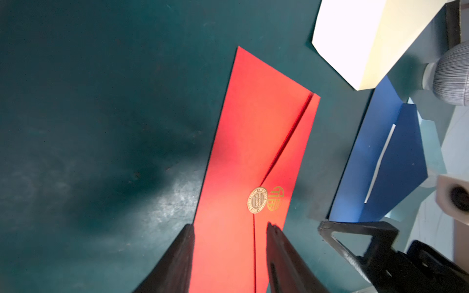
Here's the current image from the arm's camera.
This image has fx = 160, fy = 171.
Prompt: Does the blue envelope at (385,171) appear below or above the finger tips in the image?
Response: Above

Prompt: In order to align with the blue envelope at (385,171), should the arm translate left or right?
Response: Right

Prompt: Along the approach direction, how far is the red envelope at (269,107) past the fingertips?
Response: 8 centimetres

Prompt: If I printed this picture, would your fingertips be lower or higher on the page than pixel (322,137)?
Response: Lower

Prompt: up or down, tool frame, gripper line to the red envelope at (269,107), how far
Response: Up 5 centimetres

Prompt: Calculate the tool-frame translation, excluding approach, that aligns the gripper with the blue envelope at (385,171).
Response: Right 26 centimetres; down 8 centimetres

